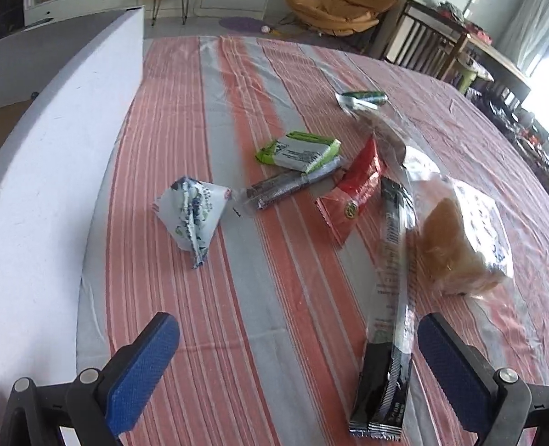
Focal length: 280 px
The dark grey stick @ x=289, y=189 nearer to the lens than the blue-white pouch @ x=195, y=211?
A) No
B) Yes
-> A
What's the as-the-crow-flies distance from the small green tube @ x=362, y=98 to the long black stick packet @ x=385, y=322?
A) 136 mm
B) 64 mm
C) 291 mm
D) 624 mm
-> C
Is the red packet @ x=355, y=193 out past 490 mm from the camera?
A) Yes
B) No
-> B
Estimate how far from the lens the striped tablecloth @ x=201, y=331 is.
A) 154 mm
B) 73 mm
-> A
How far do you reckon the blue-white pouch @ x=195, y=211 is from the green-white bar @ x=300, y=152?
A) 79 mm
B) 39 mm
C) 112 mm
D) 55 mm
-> C
